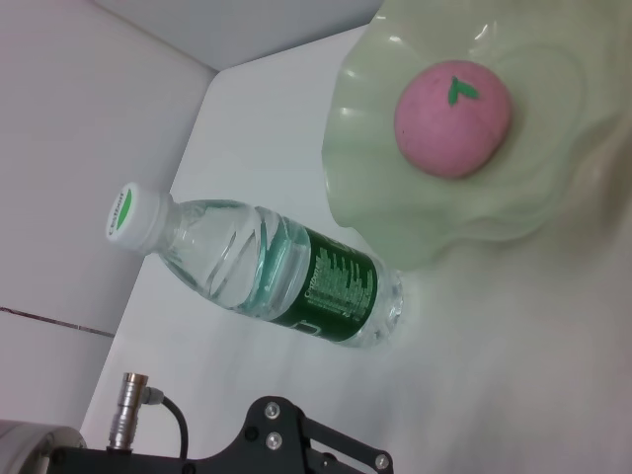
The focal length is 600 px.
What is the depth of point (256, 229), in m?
0.311
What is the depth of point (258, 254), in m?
0.310
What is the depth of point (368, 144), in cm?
39.8
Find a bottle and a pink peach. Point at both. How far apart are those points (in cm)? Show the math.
Bottle: pixel (287, 281), depth ≈ 31.9 cm
Pink peach: pixel (453, 118), depth ≈ 32.6 cm
Offset across the image ≈ 12.6 cm
Depth offset = 32.6 - 31.9 = 0.7 cm
Total distance = √(offset across the image² + depth offset²) = √(12.6² + 0.7²) = 12.6 cm
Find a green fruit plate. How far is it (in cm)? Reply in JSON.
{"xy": [395, 218], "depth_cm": 35.4}
